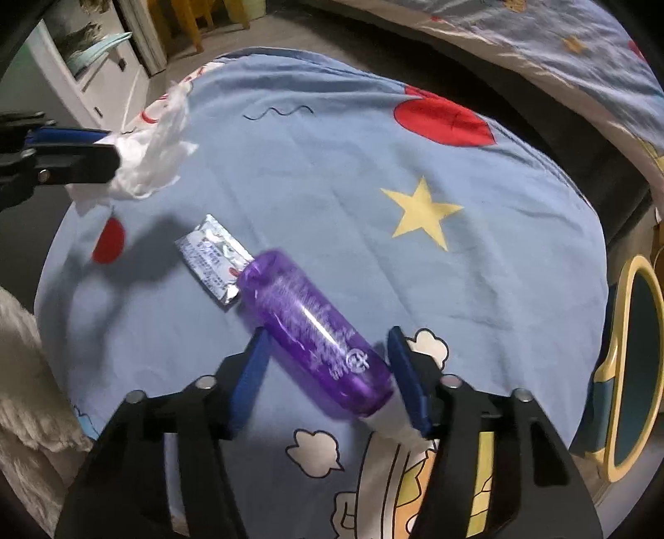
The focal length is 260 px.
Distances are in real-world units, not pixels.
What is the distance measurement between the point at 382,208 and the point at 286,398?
0.124m

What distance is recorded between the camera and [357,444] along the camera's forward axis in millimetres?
112

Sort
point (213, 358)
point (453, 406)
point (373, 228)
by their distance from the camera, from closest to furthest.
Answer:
point (453, 406), point (213, 358), point (373, 228)

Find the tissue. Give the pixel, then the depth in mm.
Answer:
[153, 162], 86 mm

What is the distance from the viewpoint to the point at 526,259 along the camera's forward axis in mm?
140

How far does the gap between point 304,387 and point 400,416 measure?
5.1 cm

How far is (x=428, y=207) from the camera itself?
6.03 inches

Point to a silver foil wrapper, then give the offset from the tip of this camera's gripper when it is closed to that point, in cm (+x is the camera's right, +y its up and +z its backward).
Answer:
(211, 261), offset (-6.8, 4.3, -0.6)

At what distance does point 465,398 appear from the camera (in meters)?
0.065

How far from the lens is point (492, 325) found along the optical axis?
12.9 cm

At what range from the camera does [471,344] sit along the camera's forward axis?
12.7cm

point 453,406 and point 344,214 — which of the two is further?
point 344,214

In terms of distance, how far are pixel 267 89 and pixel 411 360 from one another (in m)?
0.240

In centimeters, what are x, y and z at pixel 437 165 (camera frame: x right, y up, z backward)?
(7.9, 7.7, -16.2)

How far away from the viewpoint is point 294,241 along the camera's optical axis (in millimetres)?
148

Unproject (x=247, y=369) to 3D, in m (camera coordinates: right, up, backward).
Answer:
(-0.029, -0.035, -0.084)

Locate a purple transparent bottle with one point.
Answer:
(315, 331)

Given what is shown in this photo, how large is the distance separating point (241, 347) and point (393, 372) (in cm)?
7.9

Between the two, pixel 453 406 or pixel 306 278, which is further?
pixel 306 278

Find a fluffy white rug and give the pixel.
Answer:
(25, 373)

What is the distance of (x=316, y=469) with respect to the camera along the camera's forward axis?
0.349ft
